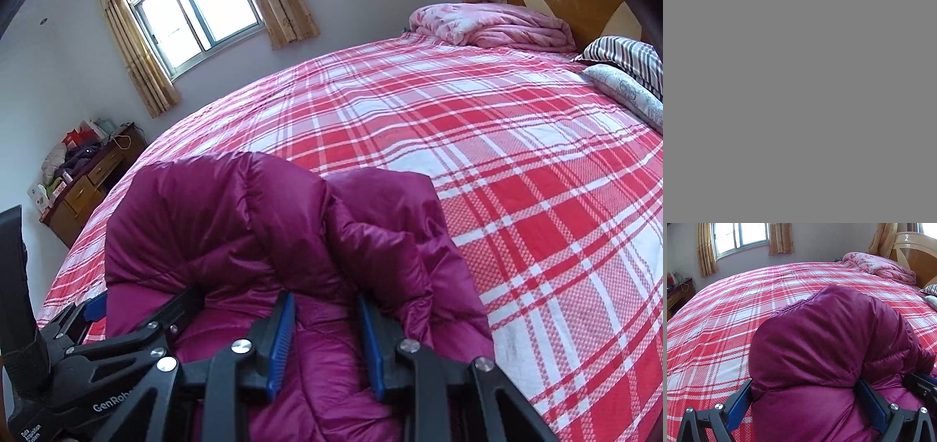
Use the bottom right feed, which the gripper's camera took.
Kindly provide the distance between the puffy magenta jacket at pixel (824, 347) and the pink quilt at pixel (879, 266).
Options: 158.6 cm | 85.1 cm | 295.6 cm | 550.9 cm
-> 85.1 cm
What distance separates point (785, 374) from the bed at pixel (725, 319)?
Options: 18.6 cm | 27.5 cm
-> 27.5 cm
What is the distance between the camera and the puffy magenta jacket at pixel (824, 347)?
Options: 8.7 cm | 13.9 cm | 3.4 cm | 5.4 cm
-> 8.7 cm
How far from the camera would you say the bed at pixel (725, 319) is?
Options: 27.2 cm | 5.0 cm | 15.5 cm | 8.8 cm
-> 27.2 cm
closer to camera: the pink quilt at pixel (879, 266) or point (784, 243)?
Options: the pink quilt at pixel (879, 266) | point (784, 243)
-> the pink quilt at pixel (879, 266)
i need the depth for point (785, 374)
Options: 17.7 cm | 8.3 cm
-> 8.3 cm
